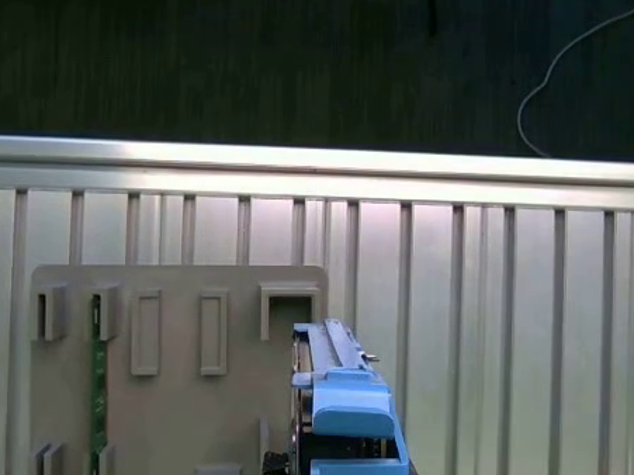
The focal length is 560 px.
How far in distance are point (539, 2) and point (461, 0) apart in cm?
18.5

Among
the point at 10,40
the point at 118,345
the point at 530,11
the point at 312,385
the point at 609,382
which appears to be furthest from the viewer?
the point at 530,11

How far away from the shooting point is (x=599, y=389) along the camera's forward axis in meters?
0.43

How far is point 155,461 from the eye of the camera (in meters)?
0.38

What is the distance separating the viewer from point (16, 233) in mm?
389

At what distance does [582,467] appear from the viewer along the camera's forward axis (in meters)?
0.42

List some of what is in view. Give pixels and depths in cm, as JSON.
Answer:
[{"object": "grey stand", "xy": [180, 375], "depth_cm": 38.4}, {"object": "disk", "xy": [340, 446], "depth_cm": 11.7}, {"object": "slatted table", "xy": [530, 319], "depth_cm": 42.2}]

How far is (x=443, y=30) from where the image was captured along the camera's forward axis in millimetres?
1265

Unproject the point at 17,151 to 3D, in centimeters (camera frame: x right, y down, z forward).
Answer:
(-21.2, -6.1, 38.7)

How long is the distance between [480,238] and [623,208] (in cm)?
11.5

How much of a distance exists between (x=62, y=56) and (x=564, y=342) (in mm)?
1155

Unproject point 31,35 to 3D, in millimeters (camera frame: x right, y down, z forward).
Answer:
(-614, -434, 1176)

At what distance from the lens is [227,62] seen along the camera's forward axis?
3.981 feet

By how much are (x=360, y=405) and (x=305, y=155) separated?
0.31 metres

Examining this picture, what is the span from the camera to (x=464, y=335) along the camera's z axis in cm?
41.7

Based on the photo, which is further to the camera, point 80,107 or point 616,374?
point 80,107

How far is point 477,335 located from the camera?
0.42 m
